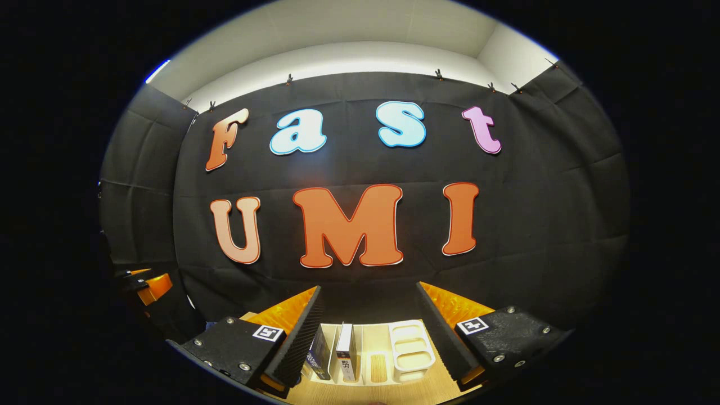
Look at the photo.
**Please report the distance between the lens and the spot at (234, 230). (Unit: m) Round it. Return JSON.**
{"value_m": 0.56}

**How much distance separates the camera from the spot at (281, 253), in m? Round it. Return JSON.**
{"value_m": 0.57}

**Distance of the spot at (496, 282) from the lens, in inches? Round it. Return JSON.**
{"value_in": 23}

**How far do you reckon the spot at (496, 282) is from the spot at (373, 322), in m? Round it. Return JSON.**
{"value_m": 0.59}

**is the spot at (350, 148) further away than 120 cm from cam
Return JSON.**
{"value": false}

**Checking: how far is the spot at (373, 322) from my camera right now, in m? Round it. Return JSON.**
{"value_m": 0.58}

